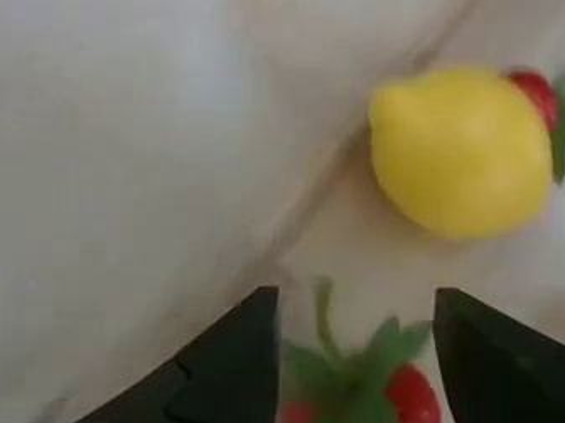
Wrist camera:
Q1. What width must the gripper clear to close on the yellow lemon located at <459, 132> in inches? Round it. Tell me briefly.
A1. About 2 in across.

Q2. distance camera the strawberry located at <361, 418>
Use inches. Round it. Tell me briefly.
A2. Roughly 5 in from the viewpoint.

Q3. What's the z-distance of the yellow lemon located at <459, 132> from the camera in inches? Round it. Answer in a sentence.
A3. I'd say 5 in.

